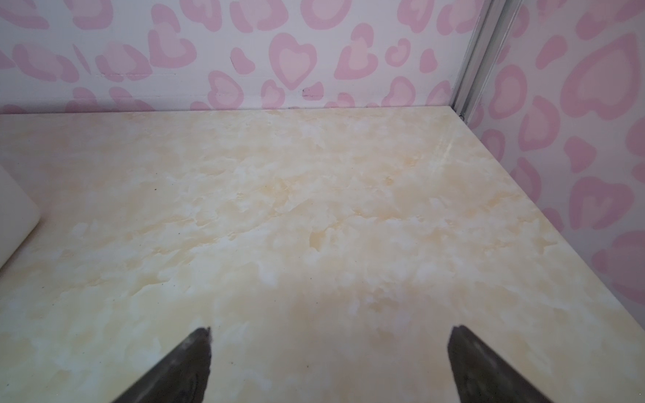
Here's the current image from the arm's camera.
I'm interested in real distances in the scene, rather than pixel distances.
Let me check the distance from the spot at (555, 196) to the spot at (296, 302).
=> 33.4 centimeters.
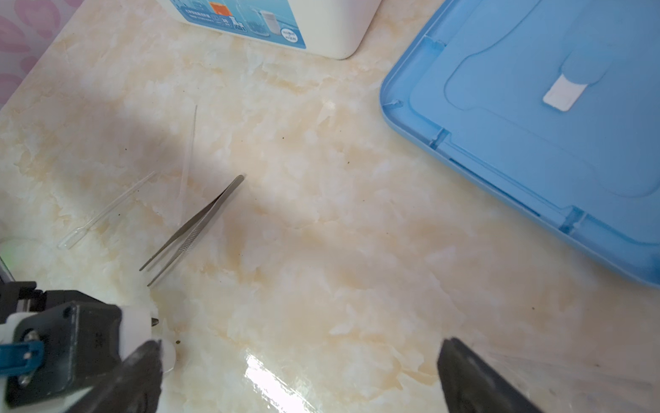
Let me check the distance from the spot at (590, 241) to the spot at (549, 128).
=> 8.2 centimeters.
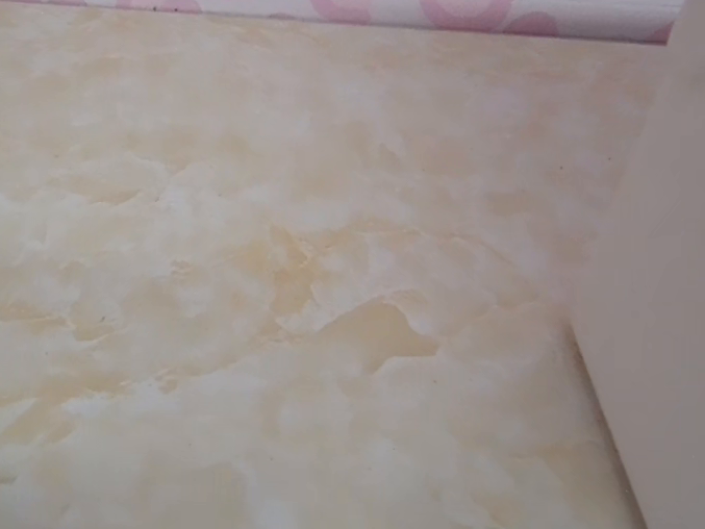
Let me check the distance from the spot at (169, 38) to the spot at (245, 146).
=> 10.1 centimeters.
